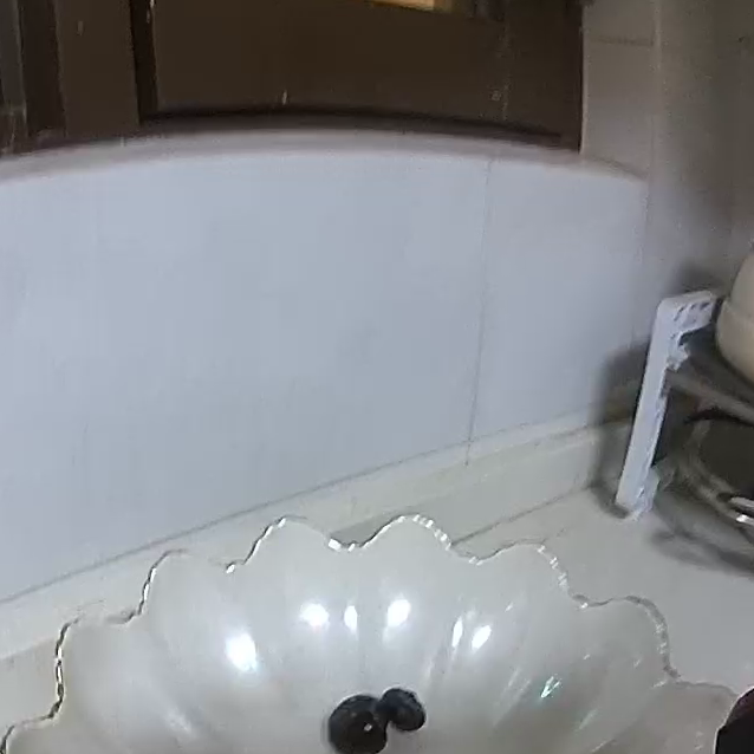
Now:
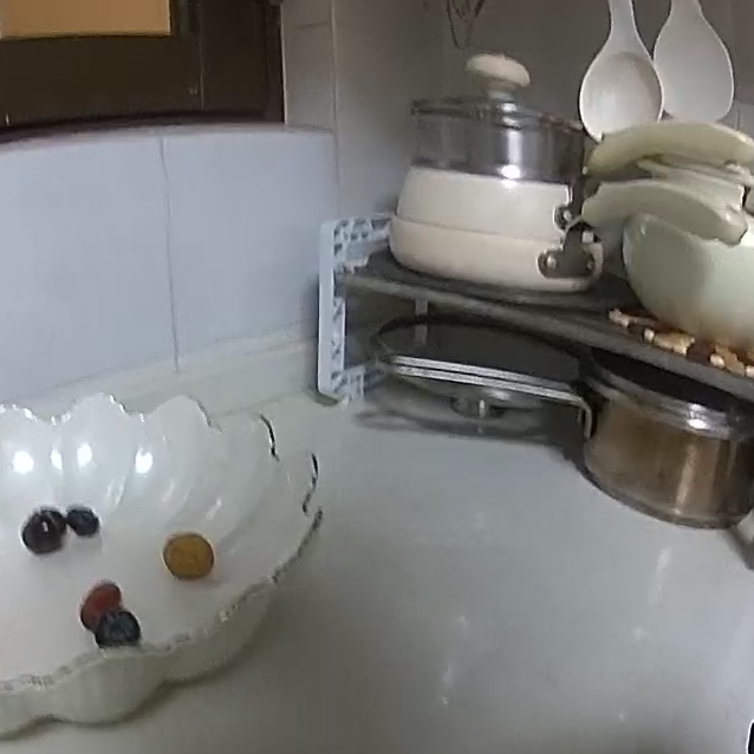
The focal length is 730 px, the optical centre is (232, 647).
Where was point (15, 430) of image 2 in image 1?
[304, 562]
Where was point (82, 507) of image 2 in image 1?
[402, 692]
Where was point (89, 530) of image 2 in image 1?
[411, 724]
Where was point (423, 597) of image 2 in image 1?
out of view
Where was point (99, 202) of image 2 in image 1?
[416, 239]
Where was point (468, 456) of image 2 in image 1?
out of view
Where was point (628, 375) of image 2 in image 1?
out of view
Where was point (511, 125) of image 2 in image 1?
out of view
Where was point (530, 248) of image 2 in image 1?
out of view
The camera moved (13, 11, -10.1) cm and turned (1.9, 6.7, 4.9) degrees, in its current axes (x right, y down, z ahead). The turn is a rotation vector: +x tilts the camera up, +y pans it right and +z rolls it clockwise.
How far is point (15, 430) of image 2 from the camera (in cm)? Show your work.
Match in image 1: (304, 562)
Lens distortion: too large to triangulate
Depth by eye: about 44.6 cm
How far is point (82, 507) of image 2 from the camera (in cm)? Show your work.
Match in image 1: (402, 692)
Lens distortion: small
Corrected for the turn = (402, 692) rotated by (-1.9, -6.7, -4.9) degrees = (319, 704)
Parallax in x = 319 - 82 = 237 px
Pixels from centre = 319 - 232 = 87 px
Depth = (focal length * move right - pixels from centre * move ahead) / parallax = (730 * 13 - 87 * (-10.1)) / 237 = (9490 - (-878.7)) / 237 = 10368.7 / 237 = 43.7 cm
